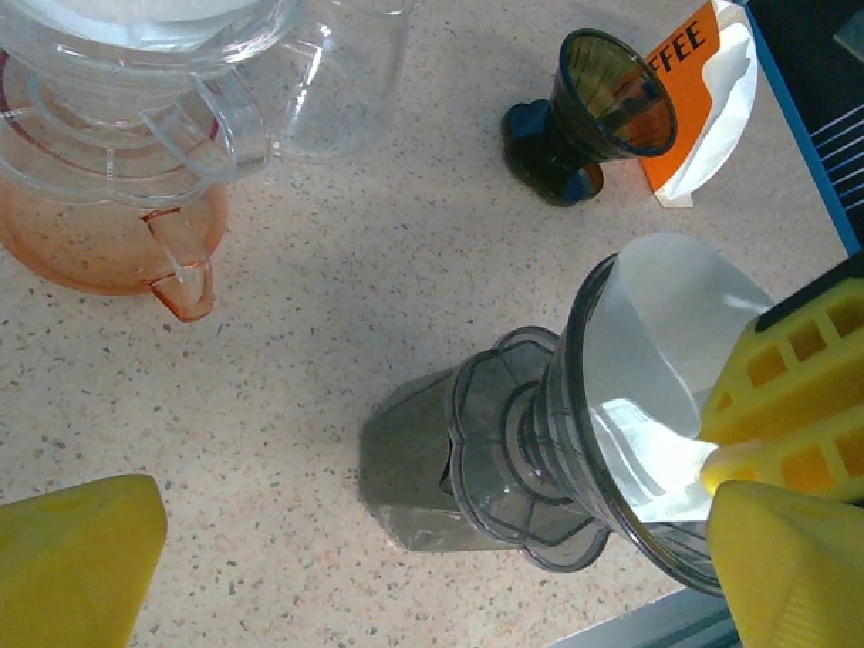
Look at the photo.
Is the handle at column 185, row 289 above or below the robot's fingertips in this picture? Above.
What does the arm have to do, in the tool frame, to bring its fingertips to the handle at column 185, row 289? 99 millimetres left, 20 millimetres down, 128 millimetres forward.
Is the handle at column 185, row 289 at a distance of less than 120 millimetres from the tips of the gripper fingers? No.
